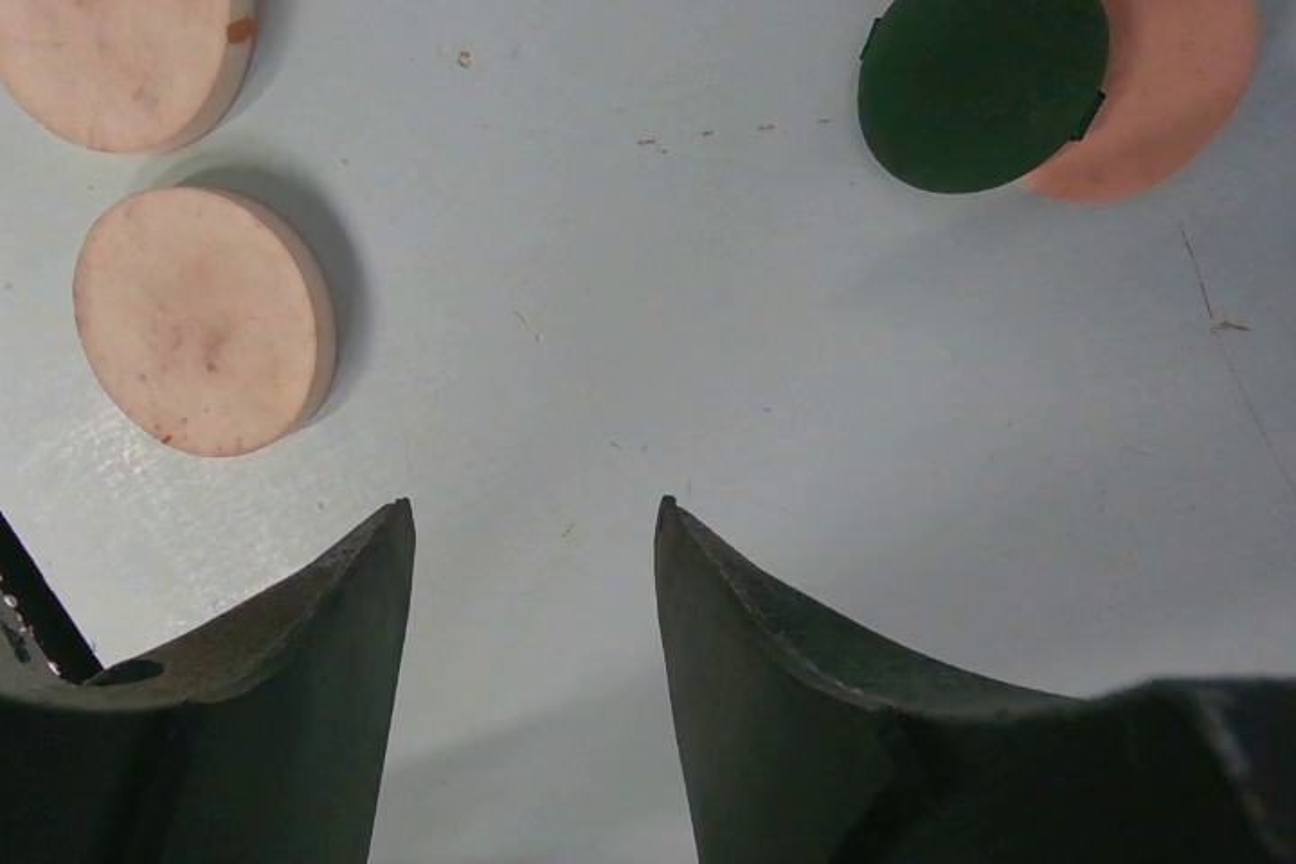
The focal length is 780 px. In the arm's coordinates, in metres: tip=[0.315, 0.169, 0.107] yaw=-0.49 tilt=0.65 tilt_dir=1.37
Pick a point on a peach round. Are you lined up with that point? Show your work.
Peach round: pixel (1183, 90)
Spot straight below the gripper: (599, 405)
Gap right in the image ≈ 0.133 m
Gap up in the image ≈ 0.084 m
Image right, in the arm's axes = (cos(yaw), sin(yaw)) = (cos(-0.49), sin(-0.49)) = (0.882, -0.471)
Image up, in the arm's axes = (-sin(yaw), cos(yaw)) = (0.471, 0.882)
Move = gap right * image right + gap up * image up = 0.133 * (0.882, -0.471) + 0.084 * (0.471, 0.882) = (0.157, 0.011) m
Target = tip + move = (0.315, 0.169) + (0.157, 0.011) = (0.472, 0.180) m
Length of the move = sqrt(0.157^2 + 0.011^2) = 0.157 m
Lined up (within 0.02 m)? 0.157 >= 0.02, so no
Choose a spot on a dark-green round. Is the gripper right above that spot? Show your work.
Dark-green round: pixel (980, 87)
Spot straight below the gripper: (599, 405)
Gap right in the image ≈ 0.089 m
Gap up in the image ≈ 0.085 m
Image right, in the arm's axes = (cos(yaw), sin(yaw)) = (cos(-0.49), sin(-0.49)) = (0.882, -0.471)
Image up, in the arm's axes = (-sin(yaw), cos(yaw)) = (0.471, 0.882)
Move = gap right * image right + gap up * image up = 0.089 * (0.882, -0.471) + 0.085 * (0.471, 0.882) = (0.119, 0.033) m
Target = tip + move = (0.315, 0.169) + (0.119, 0.033) = (0.434, 0.202) m
Length of the move = sqrt(0.119^2 + 0.033^2) = 0.123 m
Lined up (within 0.02 m)? 0.123 >= 0.02, so no
